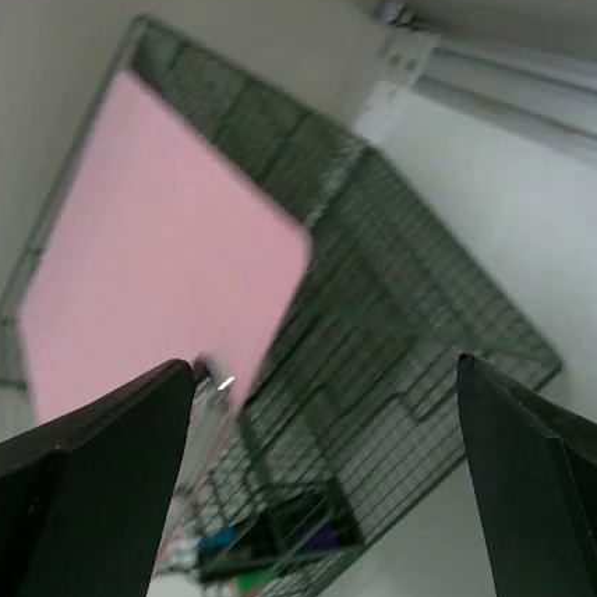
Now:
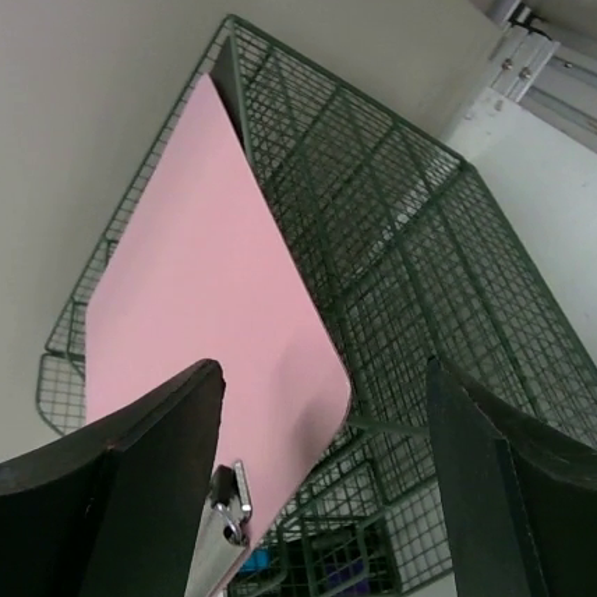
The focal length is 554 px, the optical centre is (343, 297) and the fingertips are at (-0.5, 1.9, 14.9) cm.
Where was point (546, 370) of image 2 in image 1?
[471, 309]
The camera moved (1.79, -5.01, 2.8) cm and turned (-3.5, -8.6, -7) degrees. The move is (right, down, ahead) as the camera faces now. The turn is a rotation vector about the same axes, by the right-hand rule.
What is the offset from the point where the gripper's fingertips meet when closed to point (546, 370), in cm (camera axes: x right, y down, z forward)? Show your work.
In image 1: (471, 309)
Lens distortion: small
Without the rotation = (471, 309) rotated by (3.5, 8.6, 7) degrees = (562, 296)
Disparity in y = 296 - 370 = -74 px
Pixels from centre = 296 - 297 = -1 px
Depth = (focal length × move down - pixels from centre × move ahead) / disparity = (554 × (-5.01) - (-1) × 2.8) / (-74) = (-2775.54 - (-2.8)) / (-74) = -2772.74 / (-74) = 37.5 cm
Right of the camera = (x - centre x) × depth / focal length = (546 - 343) × 37.5 / 554 = 13.7 cm
Down from the camera = (y - centre y) × depth / focal length = (370 - 297) × 37.5 / 554 = 4.9 cm
From the fingertips = (right, down, depth) - fingertips = (13.7, 4.9, 37.5) - (-0.5, 1.9, 14.9) = (14.2, 3.0, 22.6) cm
Between the fingers? no
